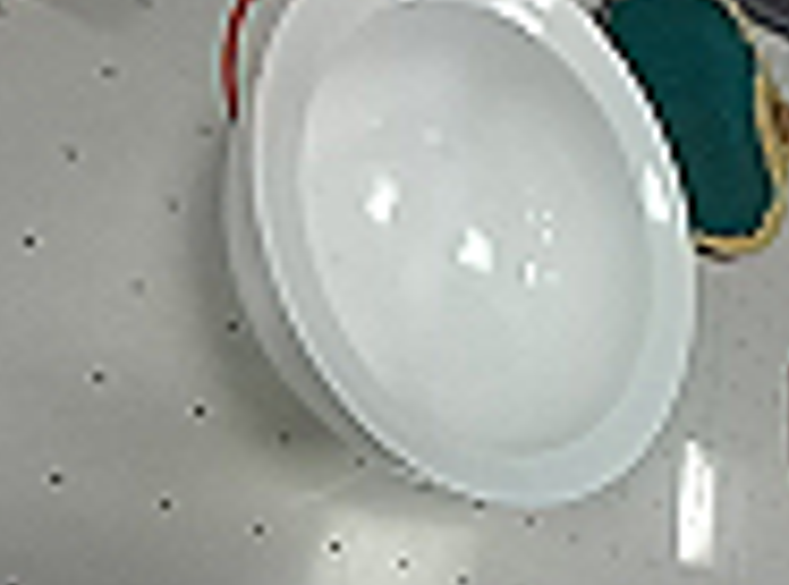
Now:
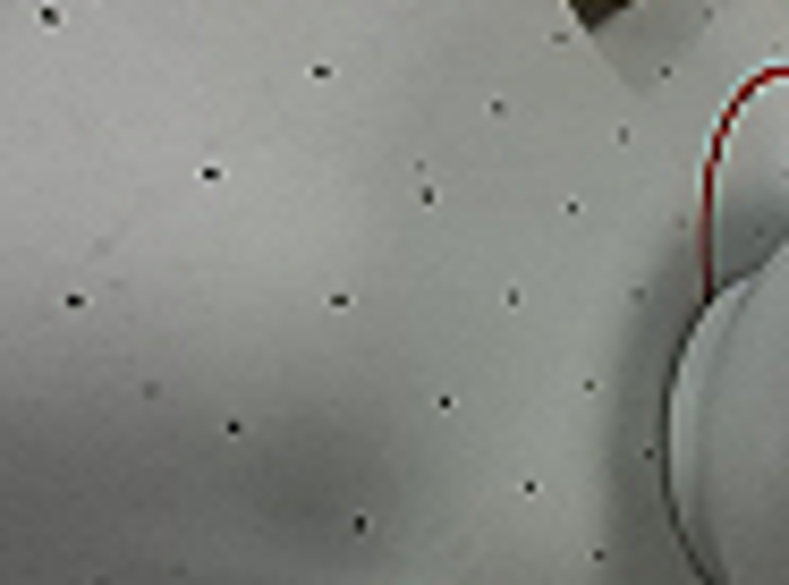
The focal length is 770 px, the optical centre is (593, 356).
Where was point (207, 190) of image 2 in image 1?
out of view
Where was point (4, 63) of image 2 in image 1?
out of view
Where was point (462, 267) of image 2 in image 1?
out of view
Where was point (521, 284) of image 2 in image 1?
[34, 224]
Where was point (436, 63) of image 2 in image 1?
out of view
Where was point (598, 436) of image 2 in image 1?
[165, 321]
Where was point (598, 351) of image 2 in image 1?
[142, 256]
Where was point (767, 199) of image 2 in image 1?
hidden
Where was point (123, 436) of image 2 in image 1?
out of view
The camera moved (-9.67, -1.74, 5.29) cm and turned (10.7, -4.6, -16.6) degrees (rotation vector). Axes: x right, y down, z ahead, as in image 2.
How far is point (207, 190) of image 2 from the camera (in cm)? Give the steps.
In image 1: out of view, so can't triangulate
Depth by eye: about 10.9 cm
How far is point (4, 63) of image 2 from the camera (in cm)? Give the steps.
In image 1: out of view, so can't triangulate
Depth by eye: about 9.3 cm
